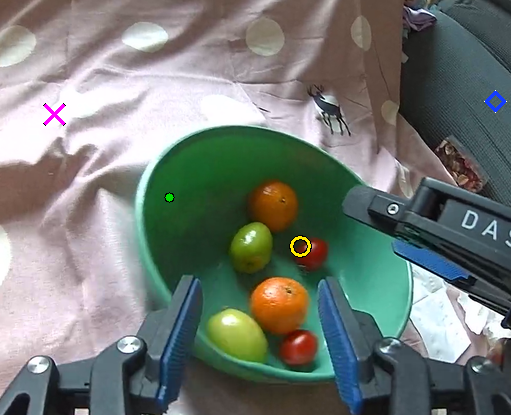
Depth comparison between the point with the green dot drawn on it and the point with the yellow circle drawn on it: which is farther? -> the point with the yellow circle drawn on it
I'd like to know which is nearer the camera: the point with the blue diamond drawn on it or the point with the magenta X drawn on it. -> the point with the magenta X drawn on it
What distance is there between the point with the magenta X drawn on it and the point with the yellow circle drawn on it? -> 27.7cm
